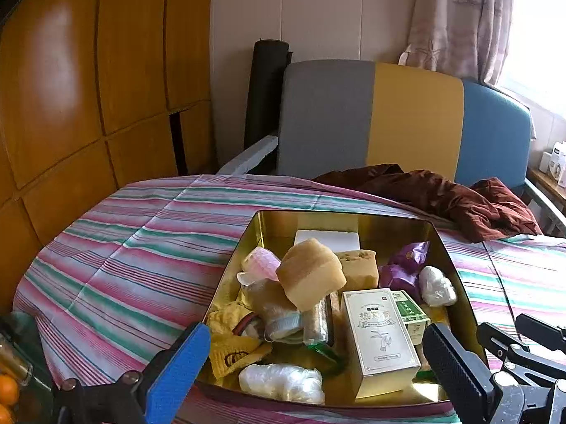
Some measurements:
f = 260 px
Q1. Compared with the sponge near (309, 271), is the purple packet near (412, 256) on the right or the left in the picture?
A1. right

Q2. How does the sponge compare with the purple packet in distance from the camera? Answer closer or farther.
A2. closer

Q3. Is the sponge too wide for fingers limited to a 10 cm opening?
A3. No

